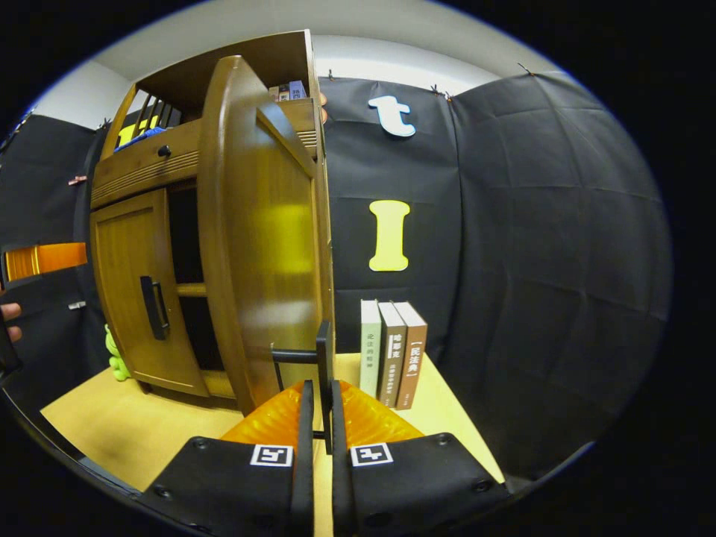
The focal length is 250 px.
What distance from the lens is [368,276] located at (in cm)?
95.0

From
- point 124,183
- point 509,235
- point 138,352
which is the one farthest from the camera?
point 509,235

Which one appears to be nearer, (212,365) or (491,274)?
(212,365)

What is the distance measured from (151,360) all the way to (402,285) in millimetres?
922

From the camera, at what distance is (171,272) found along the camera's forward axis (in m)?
0.333

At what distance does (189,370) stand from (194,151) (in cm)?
50.2

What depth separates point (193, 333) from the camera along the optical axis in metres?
0.378

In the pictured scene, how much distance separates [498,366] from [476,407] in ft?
0.915

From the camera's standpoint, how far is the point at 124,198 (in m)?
0.287

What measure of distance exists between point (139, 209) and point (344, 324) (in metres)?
0.874

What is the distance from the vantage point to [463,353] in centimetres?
98.7

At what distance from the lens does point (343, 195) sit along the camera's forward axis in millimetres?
868

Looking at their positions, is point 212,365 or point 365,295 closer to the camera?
point 212,365

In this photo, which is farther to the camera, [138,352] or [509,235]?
[509,235]

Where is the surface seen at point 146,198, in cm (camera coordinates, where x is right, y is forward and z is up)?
(-38.5, 29.5, 15.8)

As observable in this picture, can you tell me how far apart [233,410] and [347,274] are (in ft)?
2.223

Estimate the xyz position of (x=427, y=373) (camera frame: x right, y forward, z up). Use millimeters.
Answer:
(230, 659, -363)

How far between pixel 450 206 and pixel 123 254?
3.696ft

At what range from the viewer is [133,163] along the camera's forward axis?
0.905 ft

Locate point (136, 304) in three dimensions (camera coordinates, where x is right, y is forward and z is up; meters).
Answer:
(-0.456, 0.333, -0.085)

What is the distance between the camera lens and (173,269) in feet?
1.108

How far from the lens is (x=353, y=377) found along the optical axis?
62.5 cm

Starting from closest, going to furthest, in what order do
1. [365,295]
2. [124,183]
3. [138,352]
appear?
1. [124,183]
2. [138,352]
3. [365,295]
